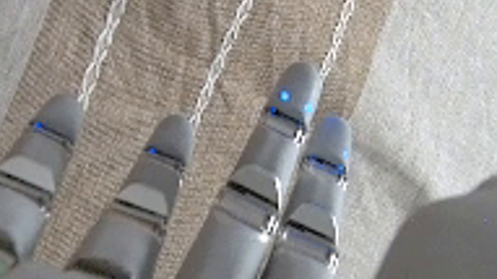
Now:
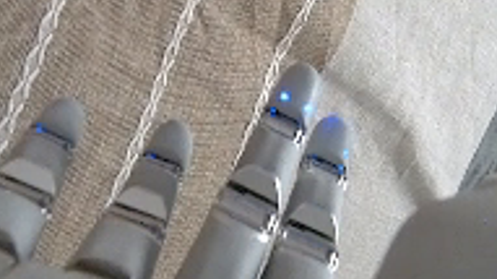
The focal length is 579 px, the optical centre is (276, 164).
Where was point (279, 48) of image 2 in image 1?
hidden
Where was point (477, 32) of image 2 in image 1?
[492, 88]
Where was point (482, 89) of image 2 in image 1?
out of view
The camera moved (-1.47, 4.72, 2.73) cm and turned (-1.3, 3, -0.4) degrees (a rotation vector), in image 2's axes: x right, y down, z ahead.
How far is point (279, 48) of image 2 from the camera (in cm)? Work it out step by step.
In image 1: hidden, so can't triangulate
Depth ≈ 60.0 cm
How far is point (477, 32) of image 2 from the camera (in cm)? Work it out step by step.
In image 1: (492, 88)
Lens distortion: small, but non-square pixels can throw off triangulation
Depth ≈ 73.1 cm
